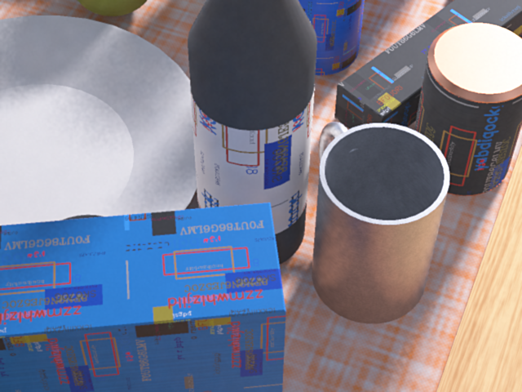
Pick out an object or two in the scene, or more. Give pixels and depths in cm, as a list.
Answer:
- can (473,104): 72.7 cm

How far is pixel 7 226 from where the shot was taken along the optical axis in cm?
52.1

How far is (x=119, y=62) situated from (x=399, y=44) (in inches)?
8.66

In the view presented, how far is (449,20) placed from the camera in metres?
0.87

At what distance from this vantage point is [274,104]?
2.082ft

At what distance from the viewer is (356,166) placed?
728 mm

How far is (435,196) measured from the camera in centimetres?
70.5

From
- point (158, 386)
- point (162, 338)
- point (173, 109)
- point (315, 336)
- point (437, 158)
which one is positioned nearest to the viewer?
point (162, 338)

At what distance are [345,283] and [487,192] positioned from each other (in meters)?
0.16

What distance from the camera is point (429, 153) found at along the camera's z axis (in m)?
0.69

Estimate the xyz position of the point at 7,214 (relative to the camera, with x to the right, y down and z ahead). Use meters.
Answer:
(-0.182, 0.013, 0.793)

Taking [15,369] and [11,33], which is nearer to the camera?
[15,369]

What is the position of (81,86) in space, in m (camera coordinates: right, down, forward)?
(-0.142, -0.087, 0.868)

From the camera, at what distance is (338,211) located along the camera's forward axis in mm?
665

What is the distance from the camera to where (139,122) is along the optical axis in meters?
0.84

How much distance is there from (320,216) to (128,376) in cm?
20.9

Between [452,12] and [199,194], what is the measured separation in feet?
0.90
